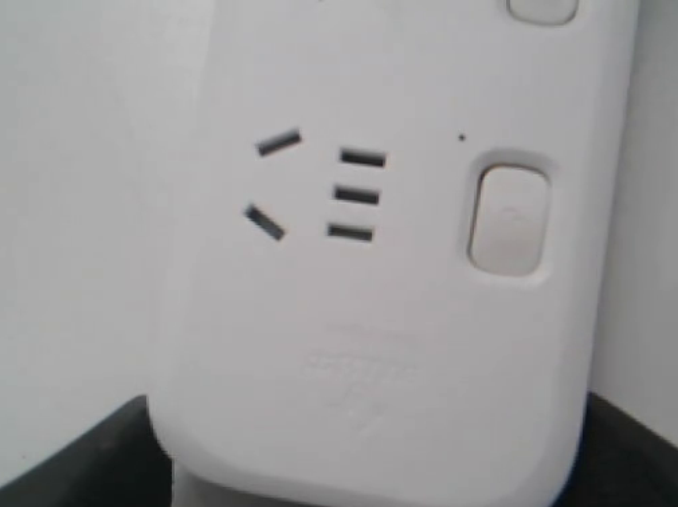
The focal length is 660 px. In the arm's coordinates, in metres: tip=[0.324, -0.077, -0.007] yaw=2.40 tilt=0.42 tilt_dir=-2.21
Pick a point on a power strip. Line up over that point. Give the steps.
Power strip: pixel (375, 337)
Spot straight below the gripper: (368, 468)
Error right in the image ~ 0.002 m
Error up in the image ~ 0.023 m
Image right, in the arm's axes = (cos(yaw), sin(yaw)) = (cos(2.40), sin(2.40)) = (-0.737, 0.675)
Image up, in the arm's axes = (-sin(yaw), cos(yaw)) = (-0.675, -0.737)
Move = error right * image right + error up * image up = 0.002 * (-0.737, 0.675) + 0.023 * (-0.675, -0.737) = (-0.017, -0.016) m
Target = tip + move = (0.324, -0.077) + (-0.017, -0.016) = (0.307, -0.093) m
Length of the move = sqrt((-0.017)**2 + (-0.016)**2) = 0.023 m
Lined up before moving (within 0.02 m)? 0.023 >= 0.02, so no
